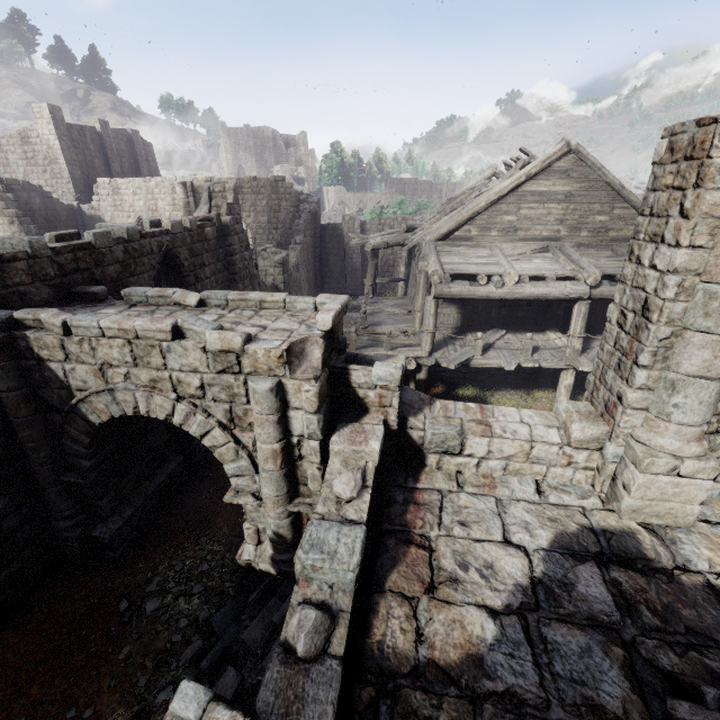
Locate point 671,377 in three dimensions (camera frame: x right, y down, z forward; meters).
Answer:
(4.28, 0.24, 4.96)

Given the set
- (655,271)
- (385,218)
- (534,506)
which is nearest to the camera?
(655,271)

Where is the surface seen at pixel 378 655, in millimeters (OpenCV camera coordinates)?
(206, 3276, 3994)

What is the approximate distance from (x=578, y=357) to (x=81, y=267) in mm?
13346

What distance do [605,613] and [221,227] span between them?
14.6 metres

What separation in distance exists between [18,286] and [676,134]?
10.4 meters

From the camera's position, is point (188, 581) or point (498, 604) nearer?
point (498, 604)

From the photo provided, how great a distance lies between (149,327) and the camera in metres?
5.18

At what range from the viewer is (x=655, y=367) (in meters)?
5.09

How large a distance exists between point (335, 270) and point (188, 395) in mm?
26115

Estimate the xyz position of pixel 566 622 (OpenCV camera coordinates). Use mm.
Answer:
(2451, 3118, 4273)

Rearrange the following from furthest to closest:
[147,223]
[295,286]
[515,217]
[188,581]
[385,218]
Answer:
[385,218]
[295,286]
[515,217]
[147,223]
[188,581]

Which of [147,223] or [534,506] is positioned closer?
[534,506]

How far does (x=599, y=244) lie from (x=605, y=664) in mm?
12470

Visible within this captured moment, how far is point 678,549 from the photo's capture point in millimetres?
5160

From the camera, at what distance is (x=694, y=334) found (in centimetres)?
468

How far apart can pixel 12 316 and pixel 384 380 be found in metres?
5.97

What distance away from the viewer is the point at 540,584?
4.70 metres

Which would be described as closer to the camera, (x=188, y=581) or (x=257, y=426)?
(x=257, y=426)

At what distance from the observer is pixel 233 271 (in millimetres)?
14195

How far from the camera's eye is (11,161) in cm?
2853

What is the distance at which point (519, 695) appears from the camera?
3656 mm

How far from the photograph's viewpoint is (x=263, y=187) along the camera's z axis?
27.2 meters
